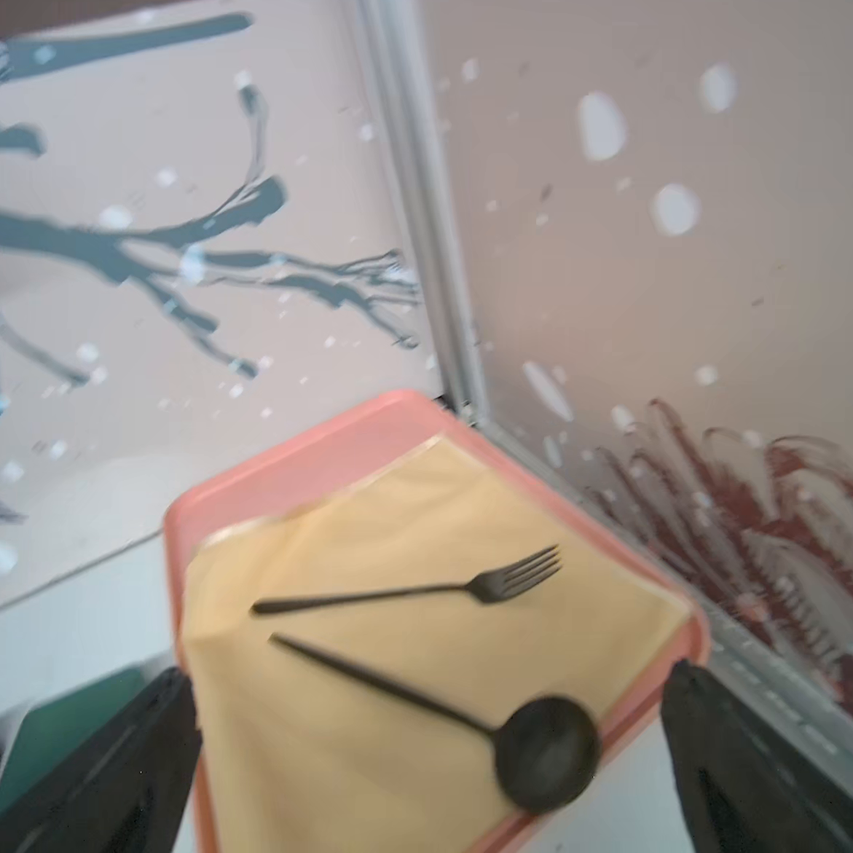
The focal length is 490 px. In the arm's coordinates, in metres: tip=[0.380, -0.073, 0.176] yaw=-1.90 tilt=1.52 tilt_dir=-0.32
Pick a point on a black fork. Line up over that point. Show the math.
Black fork: at (408, 591)
Spot straight below the gripper: below the picture
Gap right in the picture ≈ -0.043 m
Gap up in the picture ≈ 0.171 m
Picture right, in the arm's axes = (cos(yaw), sin(yaw)) = (cos(-1.90), sin(-1.90)) = (-0.323, -0.946)
Picture up, in the arm's axes = (-sin(yaw), cos(yaw)) = (0.946, -0.323)
Move = gap right × picture right + gap up × picture up = -0.043 × (-0.323, -0.946) + 0.171 × (0.946, -0.323) = (0.176, -0.015) m
New position = tip + move = (0.380, -0.073) + (0.176, -0.015) = (0.556, -0.088) m
Distance to move = √(0.176² + (-0.015)²) = 0.177 m
Lined up already (within 0.02 m)? 0.177 ≥ 0.02, so no
